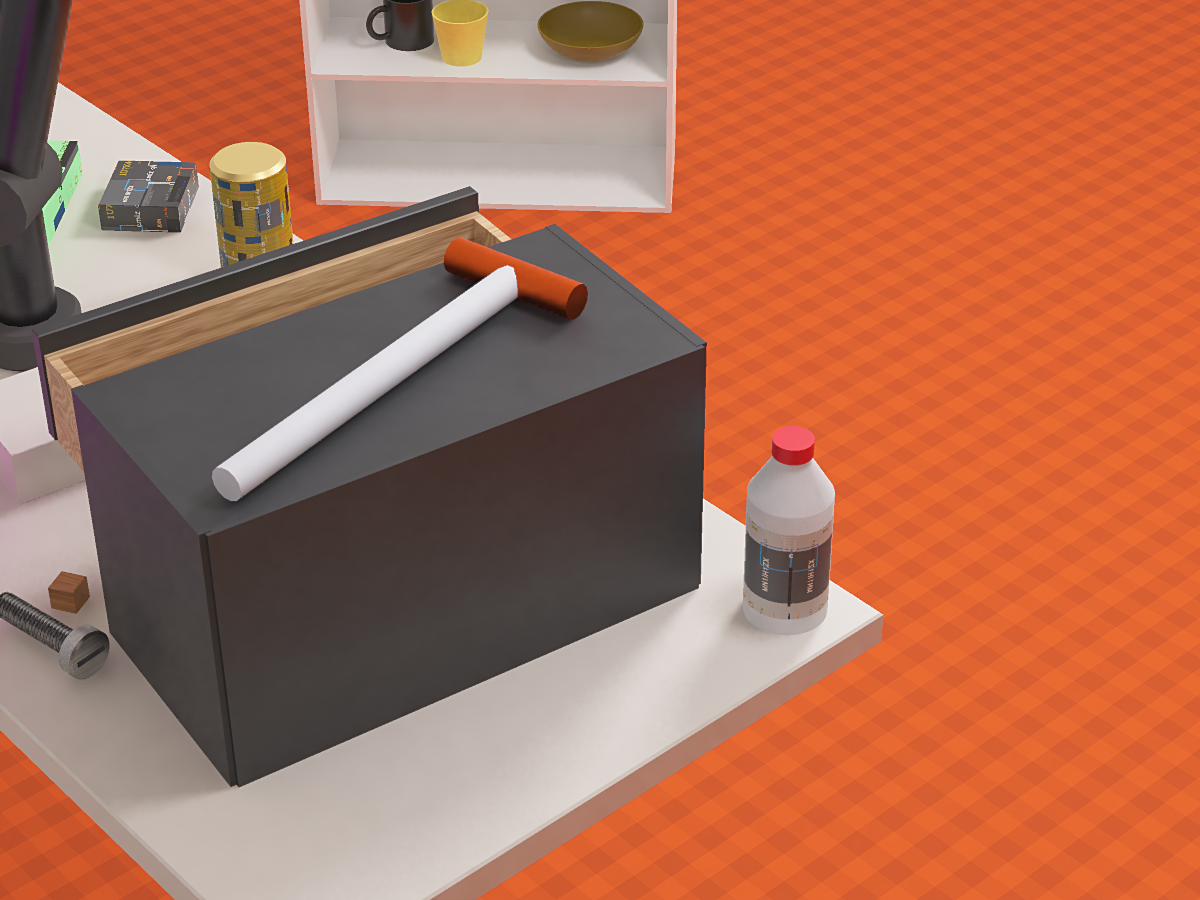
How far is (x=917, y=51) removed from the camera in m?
4.307

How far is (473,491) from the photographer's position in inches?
65.57

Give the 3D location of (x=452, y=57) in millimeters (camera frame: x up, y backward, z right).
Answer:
(599, -3764, -225)

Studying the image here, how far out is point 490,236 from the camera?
6.259 ft

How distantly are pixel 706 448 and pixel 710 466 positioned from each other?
0.042 m

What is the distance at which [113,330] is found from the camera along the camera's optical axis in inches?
70.58

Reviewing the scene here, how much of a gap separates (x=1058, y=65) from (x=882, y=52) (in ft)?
0.996

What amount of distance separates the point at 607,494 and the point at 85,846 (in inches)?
48.37

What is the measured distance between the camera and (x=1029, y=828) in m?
2.761

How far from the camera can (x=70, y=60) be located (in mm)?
4296

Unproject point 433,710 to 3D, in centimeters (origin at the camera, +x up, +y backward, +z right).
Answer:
(-18.4, -174.2, -11.8)

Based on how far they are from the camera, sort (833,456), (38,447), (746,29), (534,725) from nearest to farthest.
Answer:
(534,725) → (38,447) → (833,456) → (746,29)

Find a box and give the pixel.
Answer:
(148, 196)

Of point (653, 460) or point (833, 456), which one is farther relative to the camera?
point (833, 456)

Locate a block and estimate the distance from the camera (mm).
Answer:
(68, 592), 1818 mm

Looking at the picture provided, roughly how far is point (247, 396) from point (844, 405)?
184.9cm

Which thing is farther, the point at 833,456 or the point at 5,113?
the point at 833,456

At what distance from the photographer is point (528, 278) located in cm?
175.3

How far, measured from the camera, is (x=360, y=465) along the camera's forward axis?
5.290 feet
